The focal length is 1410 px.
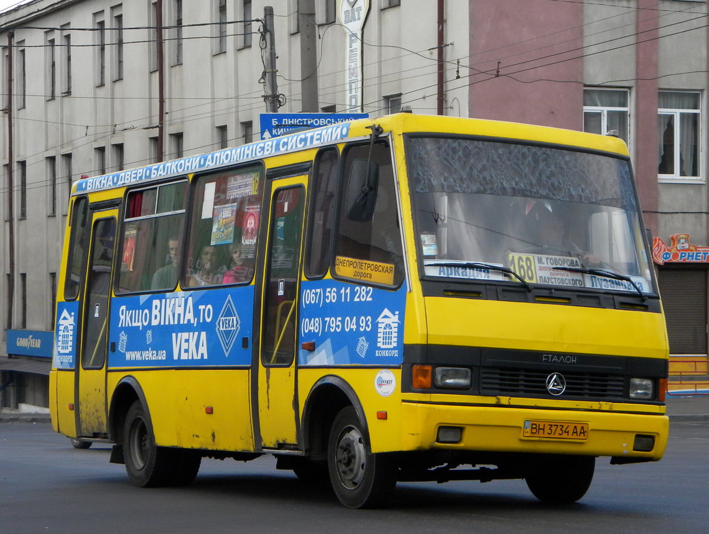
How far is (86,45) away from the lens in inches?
1736

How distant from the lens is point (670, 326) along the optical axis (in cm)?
3145

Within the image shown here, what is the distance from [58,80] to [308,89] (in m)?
28.1

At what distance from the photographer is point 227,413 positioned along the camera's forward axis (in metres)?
11.6

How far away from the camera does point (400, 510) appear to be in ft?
33.1

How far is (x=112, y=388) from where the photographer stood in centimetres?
1358

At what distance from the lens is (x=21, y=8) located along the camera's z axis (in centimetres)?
4816

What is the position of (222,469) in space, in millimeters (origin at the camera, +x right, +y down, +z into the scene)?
(-1493, 2294, 15945)

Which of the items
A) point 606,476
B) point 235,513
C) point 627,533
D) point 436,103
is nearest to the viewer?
point 627,533

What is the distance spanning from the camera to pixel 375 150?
10.1m

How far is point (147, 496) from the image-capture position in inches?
477

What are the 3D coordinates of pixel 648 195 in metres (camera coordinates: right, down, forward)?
(6.42, -1.56, 30.72)

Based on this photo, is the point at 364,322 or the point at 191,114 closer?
the point at 364,322

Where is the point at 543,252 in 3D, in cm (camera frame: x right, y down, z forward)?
(135, -11, 999)

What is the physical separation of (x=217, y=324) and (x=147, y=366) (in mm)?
1525

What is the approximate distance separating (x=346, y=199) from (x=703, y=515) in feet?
11.1

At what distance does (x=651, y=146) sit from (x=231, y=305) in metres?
20.7

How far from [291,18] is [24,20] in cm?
1629

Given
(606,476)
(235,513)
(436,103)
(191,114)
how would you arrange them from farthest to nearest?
1. (191,114)
2. (436,103)
3. (606,476)
4. (235,513)

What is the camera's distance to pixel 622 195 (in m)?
10.7

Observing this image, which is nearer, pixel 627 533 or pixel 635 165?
pixel 627 533

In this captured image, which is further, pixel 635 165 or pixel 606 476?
pixel 635 165

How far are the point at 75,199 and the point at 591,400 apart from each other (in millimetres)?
7291
